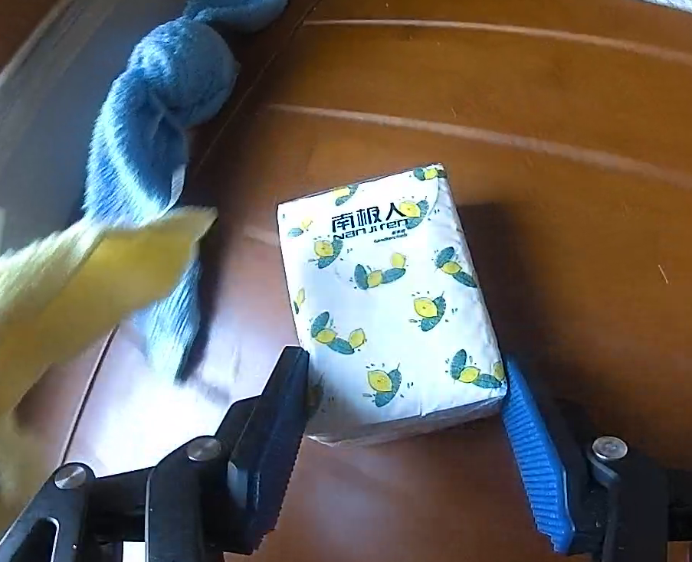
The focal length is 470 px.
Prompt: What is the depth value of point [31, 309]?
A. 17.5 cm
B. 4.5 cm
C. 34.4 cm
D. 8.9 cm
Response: D

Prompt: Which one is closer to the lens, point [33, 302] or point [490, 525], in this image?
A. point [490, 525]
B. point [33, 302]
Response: B

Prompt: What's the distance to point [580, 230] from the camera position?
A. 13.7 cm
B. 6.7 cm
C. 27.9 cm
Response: A

